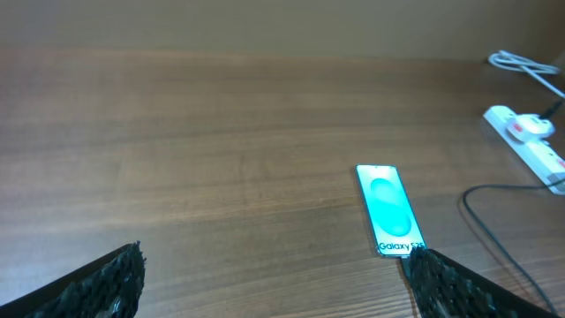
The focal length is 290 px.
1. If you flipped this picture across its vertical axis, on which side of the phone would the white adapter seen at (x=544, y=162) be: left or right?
left
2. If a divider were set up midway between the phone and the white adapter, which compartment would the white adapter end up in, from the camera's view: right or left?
right
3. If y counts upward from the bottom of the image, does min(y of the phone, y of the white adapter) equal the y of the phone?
yes
